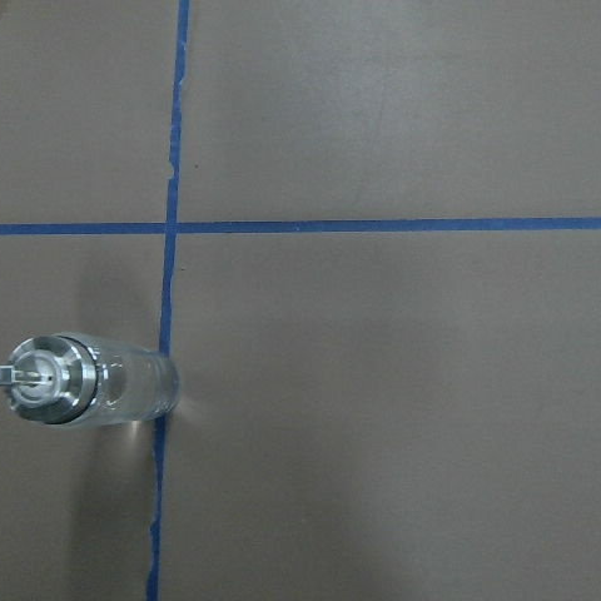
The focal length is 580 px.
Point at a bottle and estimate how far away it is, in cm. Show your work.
Position in the image: (65, 381)
Edge pixels: (78, 333), (78, 426)
Span in pixels = 426 − 333 = 93 px
Real span ≈ 5.6 cm
Distance = focal length × real span ÷ span in pixels = 580 × 5.6 ÷ 93 = 34.9 cm
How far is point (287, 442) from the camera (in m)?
0.48
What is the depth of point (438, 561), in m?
0.45
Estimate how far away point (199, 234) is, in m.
0.51
